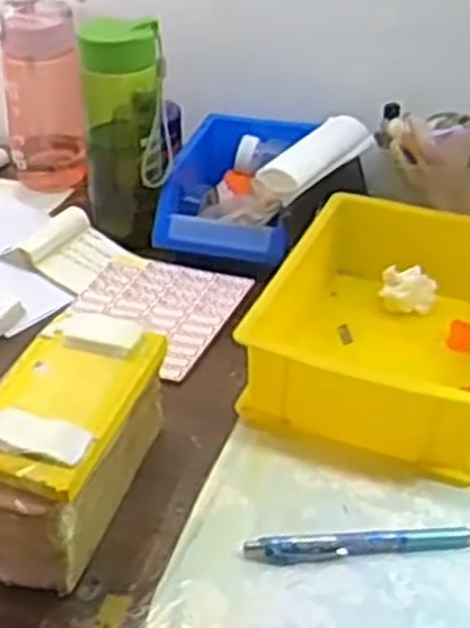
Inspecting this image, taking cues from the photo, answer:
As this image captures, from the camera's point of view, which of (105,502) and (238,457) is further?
(238,457)

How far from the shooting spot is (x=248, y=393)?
2.107 feet

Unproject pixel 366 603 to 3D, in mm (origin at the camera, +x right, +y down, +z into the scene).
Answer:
(75, 165, 520)

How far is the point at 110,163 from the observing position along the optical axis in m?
0.821

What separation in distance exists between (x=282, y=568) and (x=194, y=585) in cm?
5.4

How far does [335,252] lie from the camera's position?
0.783 m

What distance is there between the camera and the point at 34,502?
0.476 metres

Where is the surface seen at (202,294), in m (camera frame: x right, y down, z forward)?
(-0.027, -0.015, 0.770)

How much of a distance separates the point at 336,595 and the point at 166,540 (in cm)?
10.7

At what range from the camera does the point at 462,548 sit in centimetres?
55.6

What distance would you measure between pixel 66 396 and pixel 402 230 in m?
0.323

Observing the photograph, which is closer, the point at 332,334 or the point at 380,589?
the point at 380,589

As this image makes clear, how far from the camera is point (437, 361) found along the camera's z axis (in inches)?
27.80

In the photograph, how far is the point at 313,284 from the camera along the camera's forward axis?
0.756 metres

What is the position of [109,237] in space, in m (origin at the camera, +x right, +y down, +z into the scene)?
(-0.116, -0.070, 0.841)

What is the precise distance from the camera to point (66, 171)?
0.964 metres

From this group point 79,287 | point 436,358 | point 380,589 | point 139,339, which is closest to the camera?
point 380,589

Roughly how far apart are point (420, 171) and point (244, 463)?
31.1cm

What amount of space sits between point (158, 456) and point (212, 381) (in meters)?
0.082

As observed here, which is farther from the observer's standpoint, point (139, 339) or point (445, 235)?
point (445, 235)

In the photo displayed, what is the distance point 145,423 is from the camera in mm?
602

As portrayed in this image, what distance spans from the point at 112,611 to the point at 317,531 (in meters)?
0.134

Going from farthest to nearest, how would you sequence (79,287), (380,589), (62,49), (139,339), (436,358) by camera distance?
(62,49) > (79,287) > (436,358) > (139,339) > (380,589)
